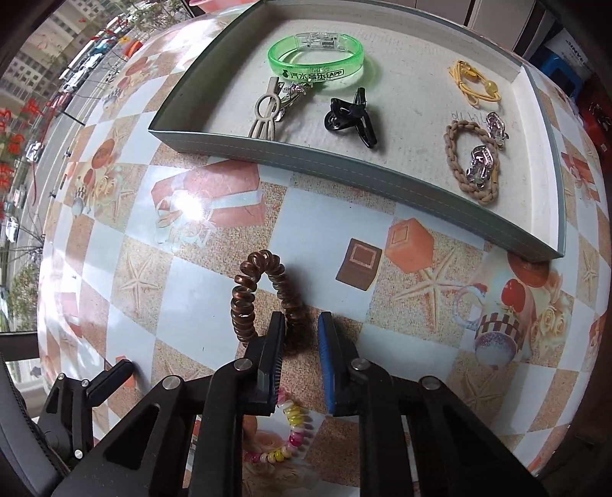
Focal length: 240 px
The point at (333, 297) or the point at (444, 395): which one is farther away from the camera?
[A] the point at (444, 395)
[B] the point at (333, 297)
[B]
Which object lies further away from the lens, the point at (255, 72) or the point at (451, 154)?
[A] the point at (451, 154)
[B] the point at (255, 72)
[B]
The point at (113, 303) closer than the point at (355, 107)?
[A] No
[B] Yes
[A]
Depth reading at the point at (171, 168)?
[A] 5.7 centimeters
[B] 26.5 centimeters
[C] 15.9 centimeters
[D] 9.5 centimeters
[C]
